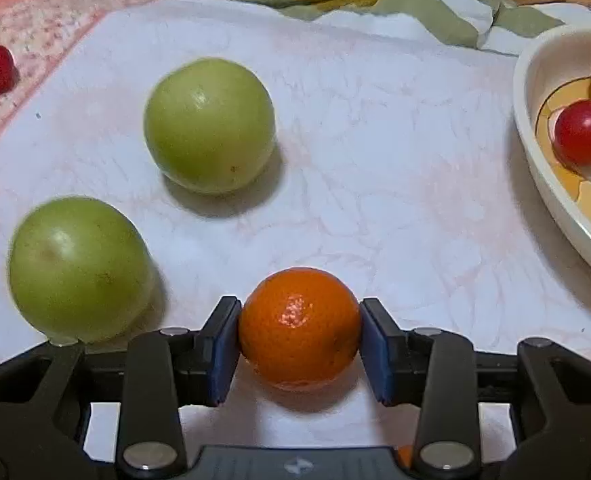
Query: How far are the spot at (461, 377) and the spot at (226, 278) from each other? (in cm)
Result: Best guess: 12.4 cm.
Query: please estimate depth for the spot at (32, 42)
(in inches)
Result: 11.3 in, roughly.
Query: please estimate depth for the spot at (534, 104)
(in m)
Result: 0.224 m, roughly.
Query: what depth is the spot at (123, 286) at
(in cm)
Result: Estimated at 15.6 cm.
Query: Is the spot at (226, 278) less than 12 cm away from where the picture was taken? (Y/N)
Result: N.
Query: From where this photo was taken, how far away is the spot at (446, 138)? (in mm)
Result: The camera is 232 mm from the spot at (446, 138).
